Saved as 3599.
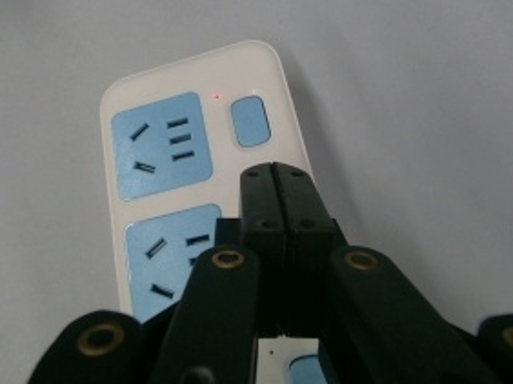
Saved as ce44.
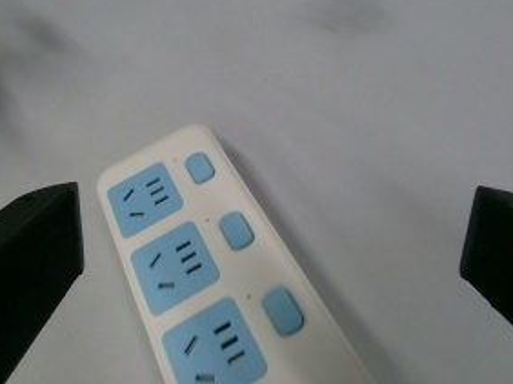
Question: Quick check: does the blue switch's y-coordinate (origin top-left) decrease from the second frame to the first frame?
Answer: yes

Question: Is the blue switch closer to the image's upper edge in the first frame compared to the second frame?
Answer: yes

